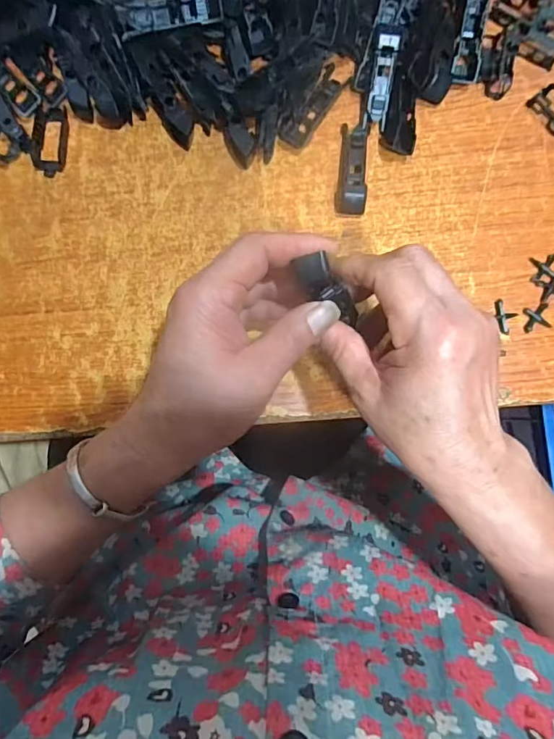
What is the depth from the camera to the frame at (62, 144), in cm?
35.5
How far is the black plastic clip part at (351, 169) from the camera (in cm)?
34.3
